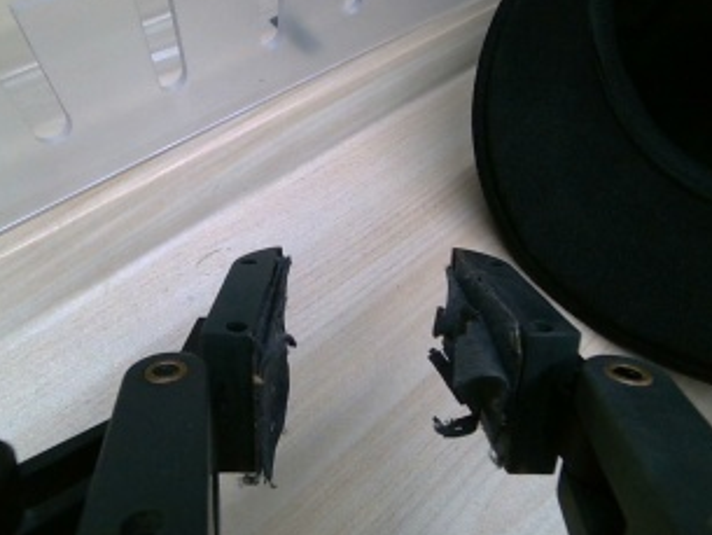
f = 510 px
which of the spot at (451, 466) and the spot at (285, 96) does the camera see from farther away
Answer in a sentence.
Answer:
When the spot at (451, 466) and the spot at (285, 96) are compared by camera distance, the farther is the spot at (285, 96).
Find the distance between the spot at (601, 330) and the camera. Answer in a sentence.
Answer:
The z-distance from the camera to the spot at (601, 330) is 17.3 centimeters.
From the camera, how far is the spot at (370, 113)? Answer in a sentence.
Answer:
Looking through the camera, the spot at (370, 113) is about 20.9 centimeters away.
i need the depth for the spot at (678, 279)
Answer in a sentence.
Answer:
In camera coordinates, the spot at (678, 279) has a depth of 15.6 centimeters.
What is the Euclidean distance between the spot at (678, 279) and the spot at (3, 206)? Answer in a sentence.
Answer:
Measured in 3D, the distance from the spot at (678, 279) to the spot at (3, 206) is 20.4 centimeters.
